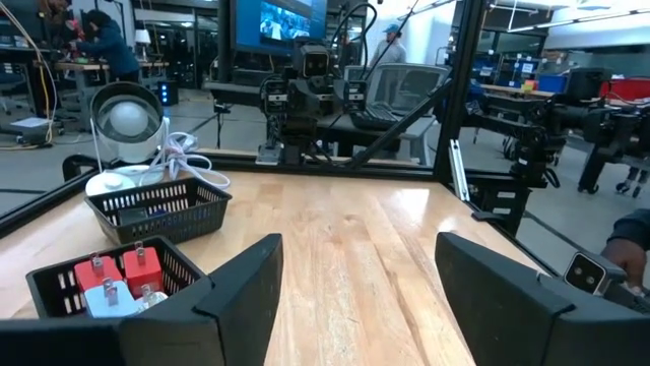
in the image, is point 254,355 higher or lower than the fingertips Lower
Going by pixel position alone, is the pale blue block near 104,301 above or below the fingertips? Below
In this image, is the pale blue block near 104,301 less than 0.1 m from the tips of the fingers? No
